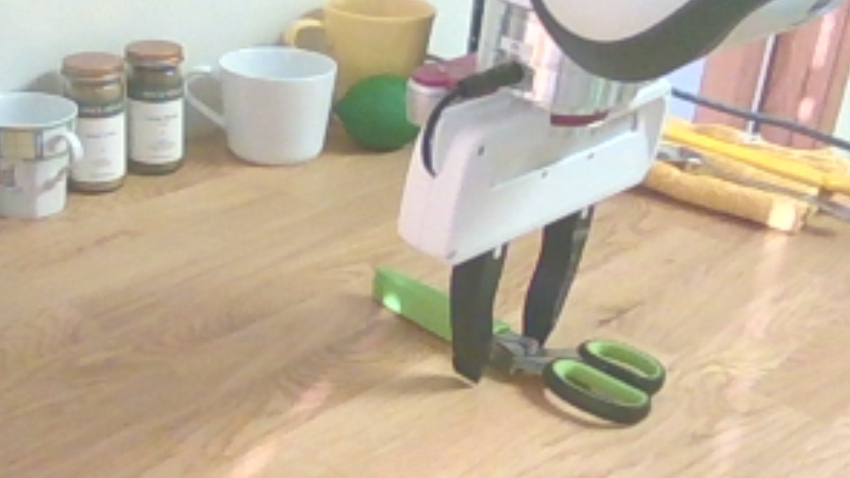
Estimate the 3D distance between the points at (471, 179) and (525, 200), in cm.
5.8
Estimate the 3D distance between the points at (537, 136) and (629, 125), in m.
0.099
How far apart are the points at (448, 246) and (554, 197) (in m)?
0.089
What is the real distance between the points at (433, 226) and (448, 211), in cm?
1.2
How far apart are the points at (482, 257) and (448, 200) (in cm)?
6.4
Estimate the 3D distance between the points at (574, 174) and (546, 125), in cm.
5.3
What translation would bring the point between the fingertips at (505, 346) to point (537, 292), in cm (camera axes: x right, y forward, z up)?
2.2, 1.3, 3.3
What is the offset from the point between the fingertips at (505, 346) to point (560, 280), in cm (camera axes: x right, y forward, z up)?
3.3, -0.3, 4.1
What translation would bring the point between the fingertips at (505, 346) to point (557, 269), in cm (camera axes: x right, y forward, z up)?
3.1, -0.4, 4.8
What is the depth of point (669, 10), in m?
0.414
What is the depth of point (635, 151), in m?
0.661
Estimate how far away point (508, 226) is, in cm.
59.6
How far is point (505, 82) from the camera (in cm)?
56.4
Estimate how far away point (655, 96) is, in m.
0.645
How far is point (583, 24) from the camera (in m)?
0.437
